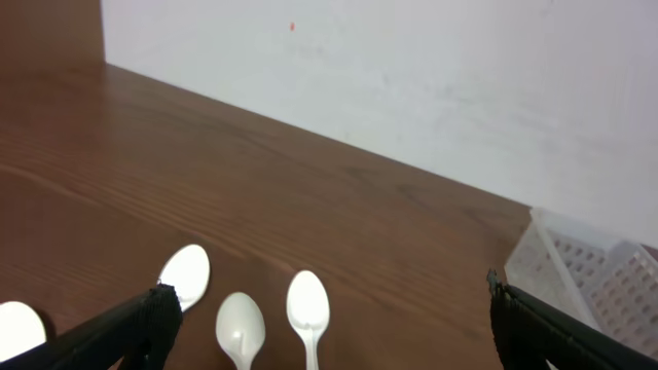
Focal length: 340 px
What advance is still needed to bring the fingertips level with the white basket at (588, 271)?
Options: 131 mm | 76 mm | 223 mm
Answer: 223 mm
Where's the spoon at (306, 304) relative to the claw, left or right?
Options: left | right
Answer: left
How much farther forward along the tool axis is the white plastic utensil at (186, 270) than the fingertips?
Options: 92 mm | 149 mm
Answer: 149 mm
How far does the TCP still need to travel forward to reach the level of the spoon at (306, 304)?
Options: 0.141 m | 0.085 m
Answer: 0.141 m
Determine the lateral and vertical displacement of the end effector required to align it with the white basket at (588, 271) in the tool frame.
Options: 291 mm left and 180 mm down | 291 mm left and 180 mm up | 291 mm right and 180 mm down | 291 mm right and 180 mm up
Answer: 291 mm right and 180 mm down
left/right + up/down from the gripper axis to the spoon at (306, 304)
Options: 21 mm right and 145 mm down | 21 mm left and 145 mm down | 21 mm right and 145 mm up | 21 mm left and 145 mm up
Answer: 21 mm left and 145 mm down
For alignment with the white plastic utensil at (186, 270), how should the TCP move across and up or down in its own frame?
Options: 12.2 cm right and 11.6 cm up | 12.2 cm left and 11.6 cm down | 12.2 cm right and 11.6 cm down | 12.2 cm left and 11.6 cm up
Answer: 12.2 cm left and 11.6 cm down
